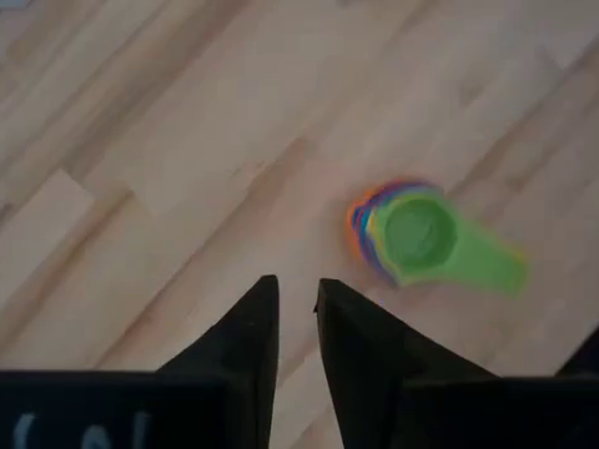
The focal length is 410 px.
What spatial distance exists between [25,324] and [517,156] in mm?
464

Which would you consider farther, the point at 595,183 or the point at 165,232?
the point at 595,183

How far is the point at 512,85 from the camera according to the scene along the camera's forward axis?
383 mm

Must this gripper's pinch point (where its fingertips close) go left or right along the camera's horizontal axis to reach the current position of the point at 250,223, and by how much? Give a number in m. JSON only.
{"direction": "left", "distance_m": 0.045}

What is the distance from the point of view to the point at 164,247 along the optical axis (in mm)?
341

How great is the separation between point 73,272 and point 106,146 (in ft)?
0.37

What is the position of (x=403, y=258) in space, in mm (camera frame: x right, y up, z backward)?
(78, -26, -313)

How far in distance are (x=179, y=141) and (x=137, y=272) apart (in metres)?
0.12

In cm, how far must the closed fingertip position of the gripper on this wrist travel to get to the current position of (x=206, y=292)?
25.6

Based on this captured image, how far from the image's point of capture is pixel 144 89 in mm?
331

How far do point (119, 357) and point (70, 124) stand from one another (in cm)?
20.4

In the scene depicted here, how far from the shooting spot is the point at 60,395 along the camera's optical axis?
0.03 meters

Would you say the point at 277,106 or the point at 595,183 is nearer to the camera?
the point at 277,106

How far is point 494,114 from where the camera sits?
382mm

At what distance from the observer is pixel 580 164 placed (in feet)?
1.31

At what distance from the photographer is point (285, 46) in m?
0.35

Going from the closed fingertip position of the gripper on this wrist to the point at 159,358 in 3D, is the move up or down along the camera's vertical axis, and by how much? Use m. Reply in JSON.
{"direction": "down", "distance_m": 0.098}

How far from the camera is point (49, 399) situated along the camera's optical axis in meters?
0.03

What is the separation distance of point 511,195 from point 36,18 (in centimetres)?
44.1

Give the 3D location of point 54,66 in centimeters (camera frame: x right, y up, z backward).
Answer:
(-20.4, 13.1, -31.9)

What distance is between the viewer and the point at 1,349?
324 mm

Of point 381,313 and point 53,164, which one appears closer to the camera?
point 381,313

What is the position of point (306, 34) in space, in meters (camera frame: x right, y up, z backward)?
(0.005, 0.164, -0.351)

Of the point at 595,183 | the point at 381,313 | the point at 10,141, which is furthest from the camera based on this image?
the point at 595,183

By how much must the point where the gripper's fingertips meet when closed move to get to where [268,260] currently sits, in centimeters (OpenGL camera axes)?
(-2.9, -1.1, -24.6)

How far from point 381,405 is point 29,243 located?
1.159ft

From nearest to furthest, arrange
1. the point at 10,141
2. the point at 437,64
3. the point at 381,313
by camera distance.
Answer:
1. the point at 381,313
2. the point at 10,141
3. the point at 437,64
